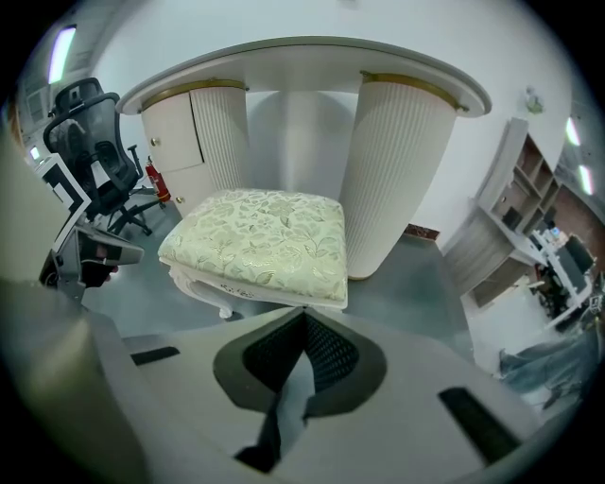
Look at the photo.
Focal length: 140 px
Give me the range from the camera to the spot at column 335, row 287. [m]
0.178
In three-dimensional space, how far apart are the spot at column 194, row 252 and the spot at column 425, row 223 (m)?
1.185
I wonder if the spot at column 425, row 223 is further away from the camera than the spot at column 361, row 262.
Yes.
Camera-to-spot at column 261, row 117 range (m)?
0.585
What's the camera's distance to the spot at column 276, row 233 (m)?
0.224
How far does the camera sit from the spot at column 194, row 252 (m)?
0.191
